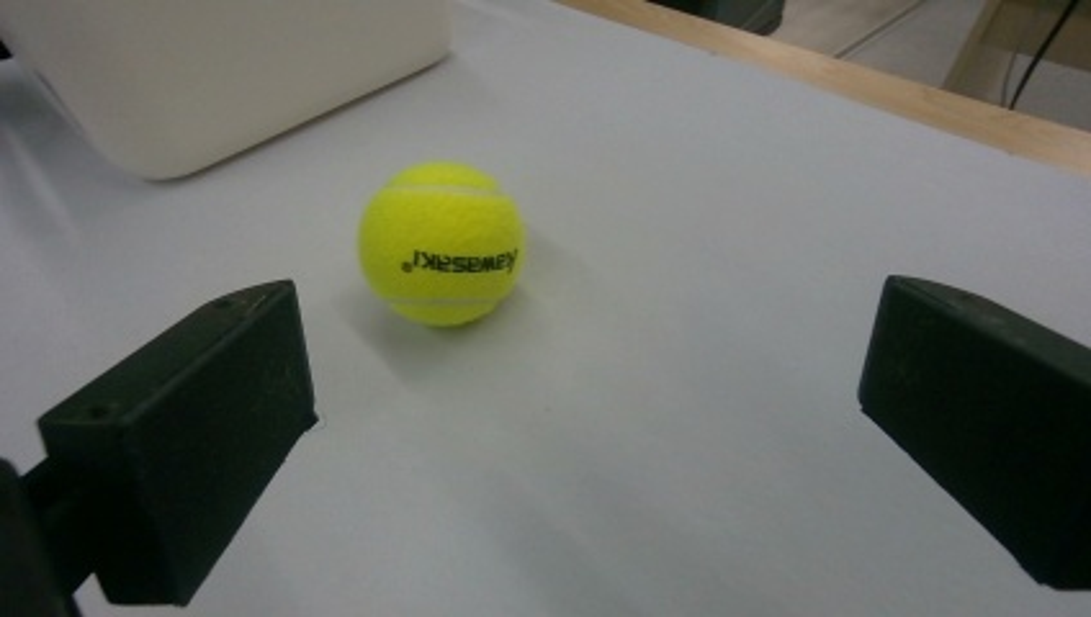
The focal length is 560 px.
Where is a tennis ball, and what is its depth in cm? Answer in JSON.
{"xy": [443, 240], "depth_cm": 20.0}
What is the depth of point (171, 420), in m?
0.061
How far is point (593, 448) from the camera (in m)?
0.200
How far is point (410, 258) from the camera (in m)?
0.201
